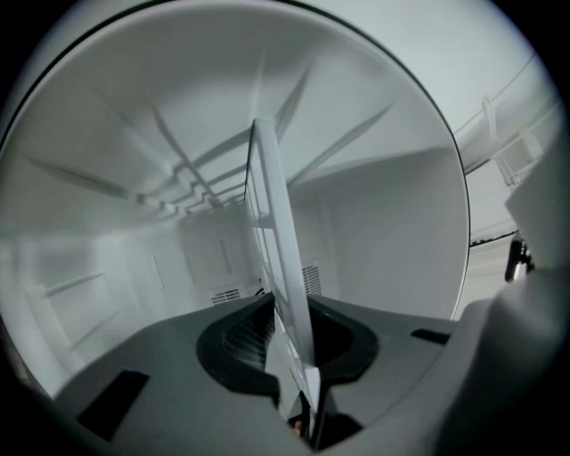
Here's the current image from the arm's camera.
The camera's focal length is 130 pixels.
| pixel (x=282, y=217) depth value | 0.06 m |
